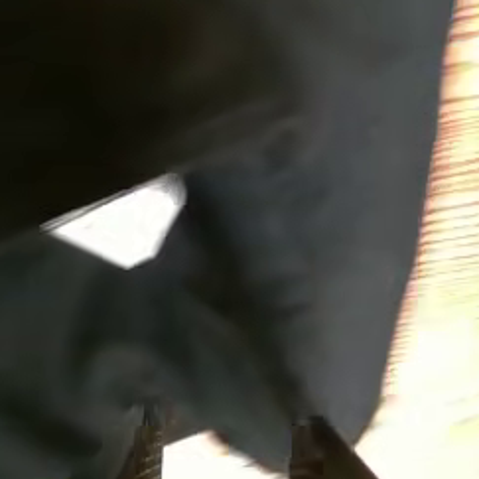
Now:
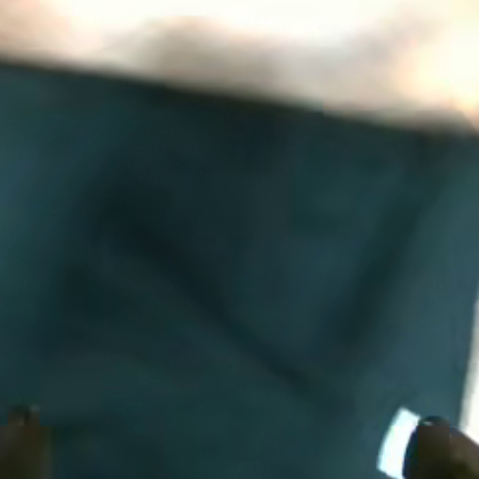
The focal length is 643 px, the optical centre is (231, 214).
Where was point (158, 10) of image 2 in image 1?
out of view
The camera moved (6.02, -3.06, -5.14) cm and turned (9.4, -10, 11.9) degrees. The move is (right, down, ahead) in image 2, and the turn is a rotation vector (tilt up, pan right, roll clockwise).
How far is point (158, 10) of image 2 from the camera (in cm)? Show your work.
Match in image 1: out of view, so can't triangulate
Depth by eye ≈ 22.1 cm
